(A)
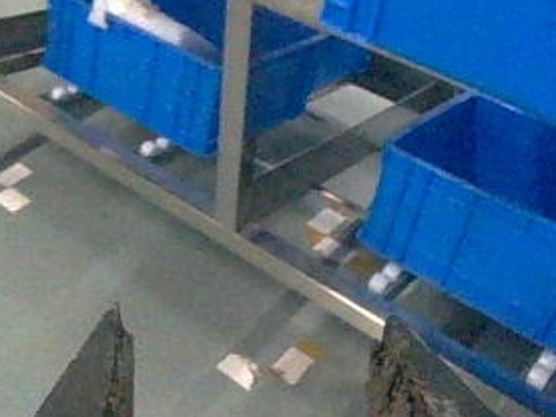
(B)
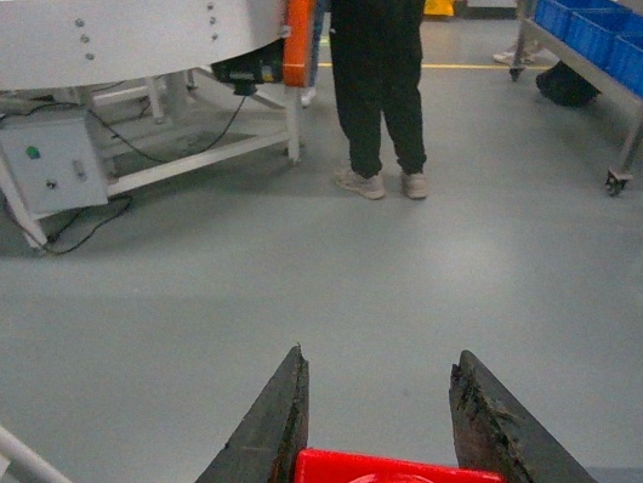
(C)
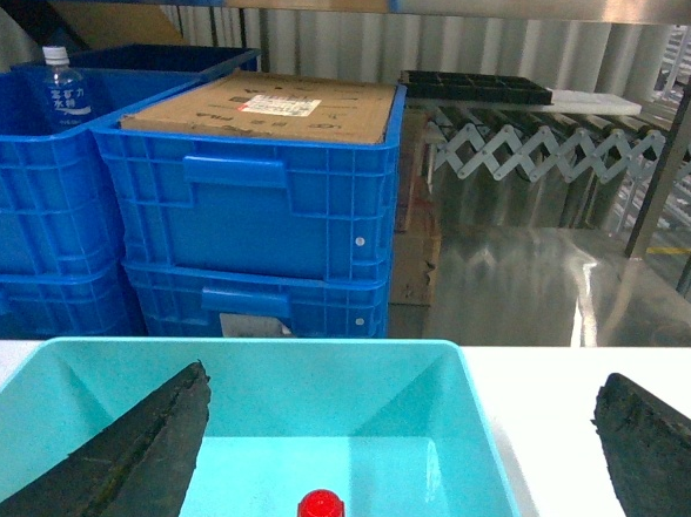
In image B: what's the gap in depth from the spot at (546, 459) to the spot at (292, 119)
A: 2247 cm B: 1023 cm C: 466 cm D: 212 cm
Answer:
D: 212 cm
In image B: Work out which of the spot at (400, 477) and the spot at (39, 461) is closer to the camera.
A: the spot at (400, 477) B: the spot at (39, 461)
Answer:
A: the spot at (400, 477)
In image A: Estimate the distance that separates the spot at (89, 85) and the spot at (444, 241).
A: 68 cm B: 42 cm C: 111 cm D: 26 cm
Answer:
A: 68 cm
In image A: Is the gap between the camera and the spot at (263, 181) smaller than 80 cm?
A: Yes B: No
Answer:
B: No
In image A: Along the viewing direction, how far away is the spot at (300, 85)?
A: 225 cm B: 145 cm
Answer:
B: 145 cm
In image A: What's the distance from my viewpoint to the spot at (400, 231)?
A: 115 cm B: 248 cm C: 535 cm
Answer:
A: 115 cm
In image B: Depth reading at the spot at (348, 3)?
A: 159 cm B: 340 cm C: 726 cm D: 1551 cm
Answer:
A: 159 cm
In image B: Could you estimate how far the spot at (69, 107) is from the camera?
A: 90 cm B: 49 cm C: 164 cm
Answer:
C: 164 cm
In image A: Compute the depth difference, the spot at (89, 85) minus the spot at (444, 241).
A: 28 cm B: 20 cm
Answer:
A: 28 cm
